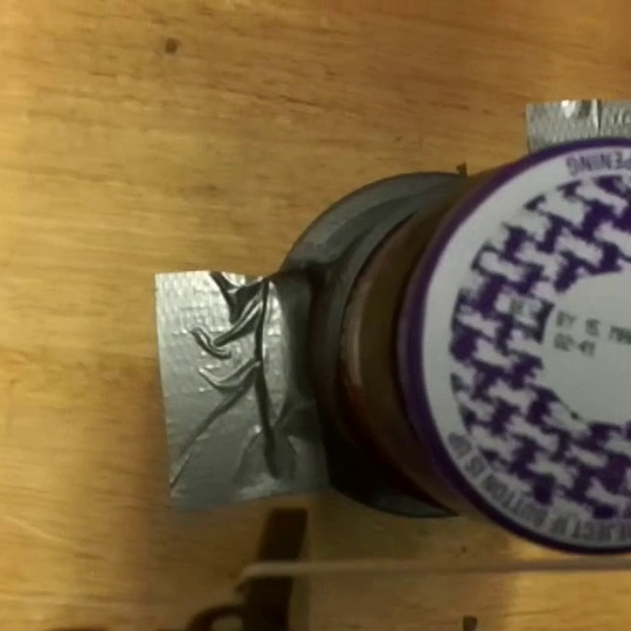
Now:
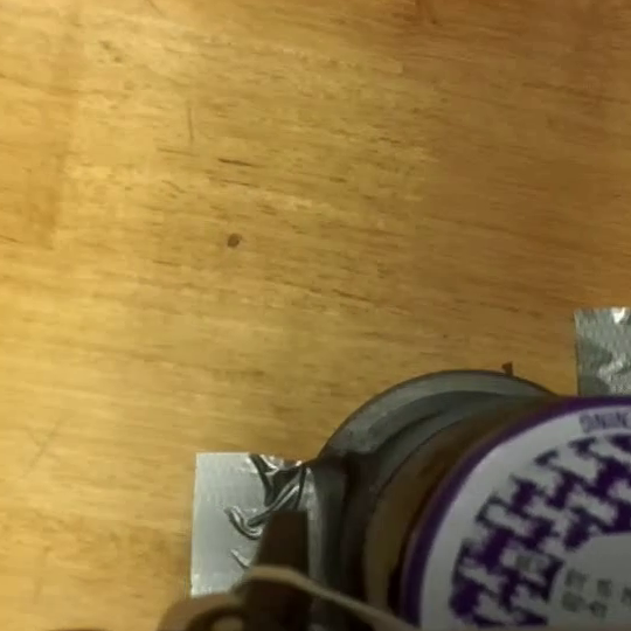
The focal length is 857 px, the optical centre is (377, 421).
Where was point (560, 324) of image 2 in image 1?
[512, 121]
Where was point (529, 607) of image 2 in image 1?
[524, 348]
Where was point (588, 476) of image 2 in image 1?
[575, 219]
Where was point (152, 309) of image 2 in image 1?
[92, 125]
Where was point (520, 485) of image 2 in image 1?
[511, 232]
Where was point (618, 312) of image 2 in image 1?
[569, 105]
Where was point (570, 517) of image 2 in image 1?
[559, 260]
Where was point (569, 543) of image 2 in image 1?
[559, 286]
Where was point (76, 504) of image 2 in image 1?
[38, 334]
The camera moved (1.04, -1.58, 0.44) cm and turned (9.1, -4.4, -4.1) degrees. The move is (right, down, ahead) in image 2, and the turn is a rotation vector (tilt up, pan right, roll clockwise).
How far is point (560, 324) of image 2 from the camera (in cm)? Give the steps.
Match in image 1: (512, 121)
Lens distortion: small
Corrected for the turn = (512, 121) rotated by (-9.1, 4.4, 4.1) degrees = (589, 276)
Disparity in y = 276 - 324 = -48 px
Pixels from centre = 276 - 421 = -145 px
Depth = (focal length * move down - pixels from centre * move ahead) / disparity = (857 * (-1.58) - (-145) * 0.44) / (-48) = (-1354.06 - (-63.8)) / (-48) = -1290.26 / (-48) = 26.9 cm
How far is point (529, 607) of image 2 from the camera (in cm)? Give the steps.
Match in image 1: (524, 348)
Lens distortion: small
Corrected for the turn = (524, 348) rotated by (-9.1, 4.4, 4.1) degrees = (593, 498)
Disparity in y = 498 - 607 = -109 px
Pixels from centre = 498 - 421 = 77 px
Depth = (focal length * move down - pixels from centre * move ahead) / disparity = (857 * (-1.58) - 77 * 0.44) / (-109) = (-1354.06 - 33.88) / (-109) = -1387.94 / (-109) = 12.7 cm
